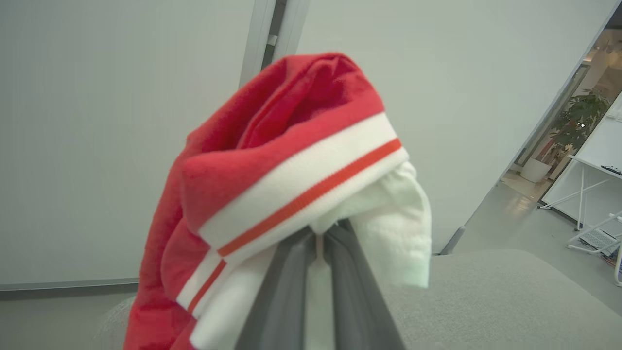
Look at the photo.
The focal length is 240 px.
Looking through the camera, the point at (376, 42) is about 19.1in away.
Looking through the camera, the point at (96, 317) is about 20.3in away.
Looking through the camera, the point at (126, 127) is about 16.0in away.
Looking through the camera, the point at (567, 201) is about 103.9in away.
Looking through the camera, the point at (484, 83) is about 25.6in away.
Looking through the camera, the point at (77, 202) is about 16.9in away.
